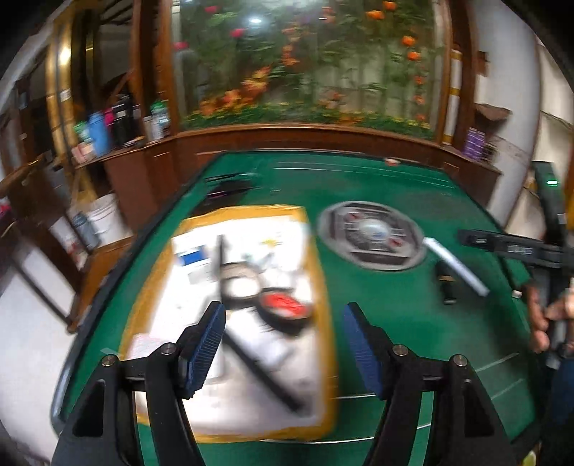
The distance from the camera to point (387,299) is 9.7 in.
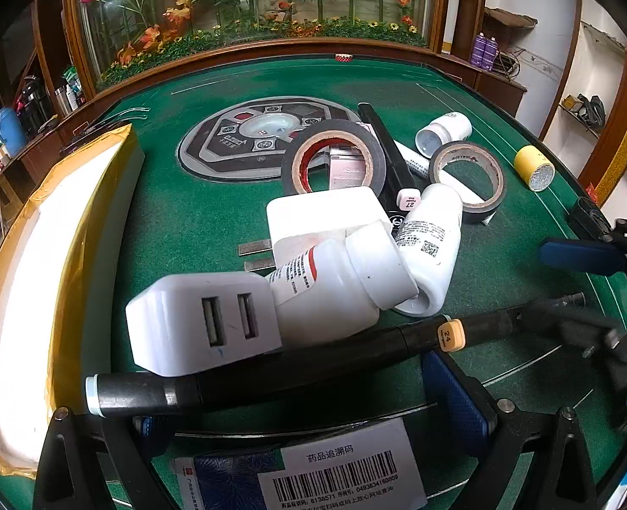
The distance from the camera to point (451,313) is 4.2 in.
